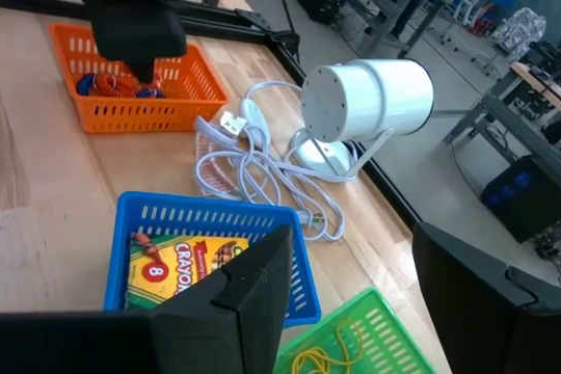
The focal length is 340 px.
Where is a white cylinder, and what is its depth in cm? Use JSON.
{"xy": [368, 97], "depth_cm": 38.8}
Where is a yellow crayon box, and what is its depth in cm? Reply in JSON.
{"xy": [171, 259], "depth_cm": 26.5}
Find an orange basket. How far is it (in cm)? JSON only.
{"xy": [109, 114], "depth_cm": 32.6}
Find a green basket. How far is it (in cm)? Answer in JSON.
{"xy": [391, 351], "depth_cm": 31.8}
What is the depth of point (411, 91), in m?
0.425
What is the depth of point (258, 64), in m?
0.591
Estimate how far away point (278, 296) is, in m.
0.086
